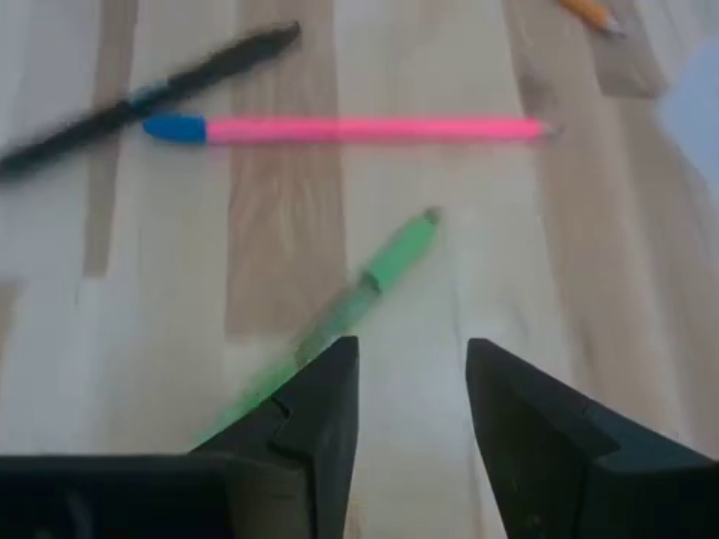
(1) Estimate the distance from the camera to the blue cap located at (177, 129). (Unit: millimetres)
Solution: 196
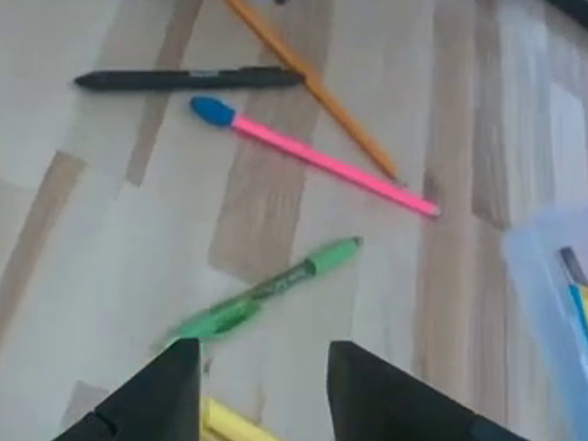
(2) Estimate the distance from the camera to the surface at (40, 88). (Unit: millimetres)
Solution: 273
